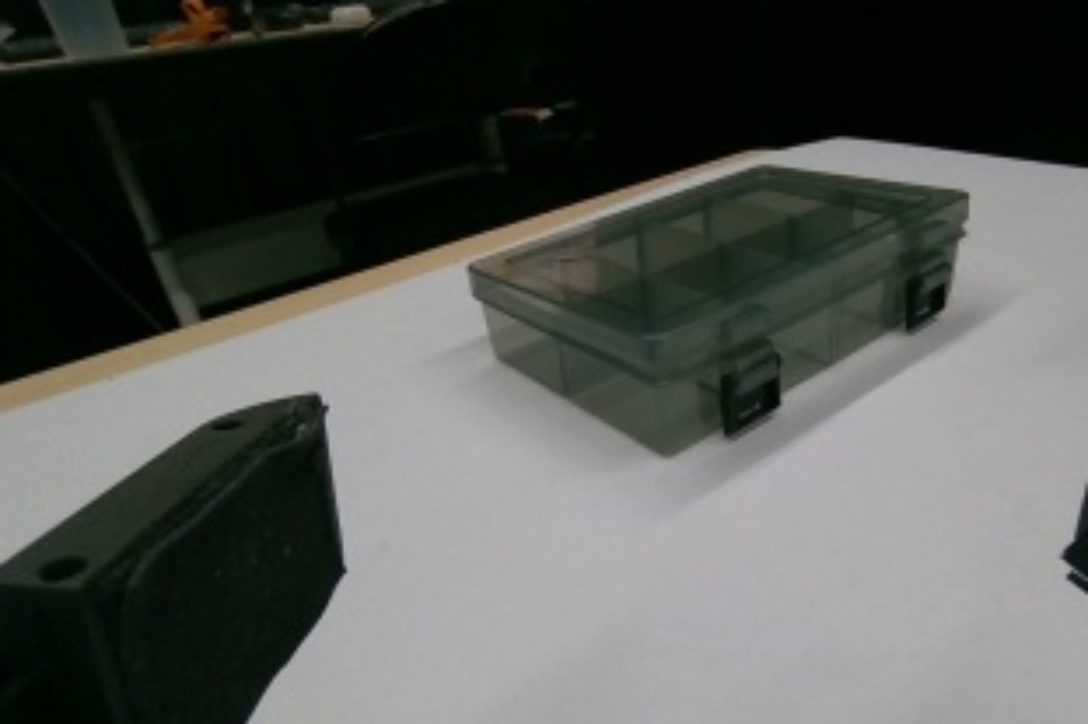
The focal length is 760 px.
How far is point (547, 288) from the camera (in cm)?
31.0
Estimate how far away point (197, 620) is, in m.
0.067
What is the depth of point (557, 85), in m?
1.291
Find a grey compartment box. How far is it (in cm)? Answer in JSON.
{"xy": [760, 292], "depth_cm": 27.9}
